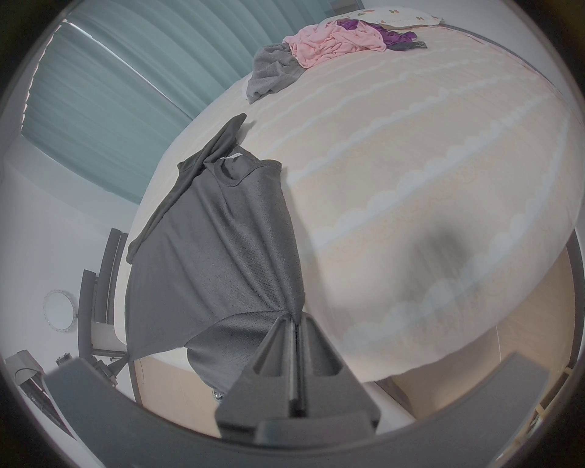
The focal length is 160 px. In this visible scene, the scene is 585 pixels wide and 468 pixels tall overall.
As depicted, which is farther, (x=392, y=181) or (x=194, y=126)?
(x=194, y=126)

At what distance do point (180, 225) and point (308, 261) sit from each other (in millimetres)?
229

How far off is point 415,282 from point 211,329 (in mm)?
172

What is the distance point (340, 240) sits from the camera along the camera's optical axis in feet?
0.375

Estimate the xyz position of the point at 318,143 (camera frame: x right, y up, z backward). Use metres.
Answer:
(0.029, 0.102, -0.161)

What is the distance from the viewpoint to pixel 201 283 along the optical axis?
158 millimetres

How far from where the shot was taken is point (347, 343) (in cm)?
8.9

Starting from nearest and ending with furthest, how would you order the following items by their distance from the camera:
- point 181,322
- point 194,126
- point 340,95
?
point 181,322, point 340,95, point 194,126

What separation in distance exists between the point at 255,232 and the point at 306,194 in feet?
0.192

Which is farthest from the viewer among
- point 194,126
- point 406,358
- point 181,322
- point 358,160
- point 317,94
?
point 194,126

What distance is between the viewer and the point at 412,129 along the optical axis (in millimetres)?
112

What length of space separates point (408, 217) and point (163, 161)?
1349 millimetres

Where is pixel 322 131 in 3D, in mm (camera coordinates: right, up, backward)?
(36, 122, -166)

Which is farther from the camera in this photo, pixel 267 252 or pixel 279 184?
pixel 279 184

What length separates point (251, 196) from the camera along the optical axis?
5.74 inches

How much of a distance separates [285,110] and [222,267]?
264 mm

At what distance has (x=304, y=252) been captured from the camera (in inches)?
4.87

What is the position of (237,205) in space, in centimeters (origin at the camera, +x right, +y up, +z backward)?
(-5.9, 3.2, -16.4)

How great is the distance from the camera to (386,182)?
0.111 meters

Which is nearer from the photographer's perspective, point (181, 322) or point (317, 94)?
point (181, 322)

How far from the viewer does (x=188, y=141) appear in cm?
55.7

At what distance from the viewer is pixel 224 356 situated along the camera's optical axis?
112 millimetres

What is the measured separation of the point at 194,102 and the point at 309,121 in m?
1.593
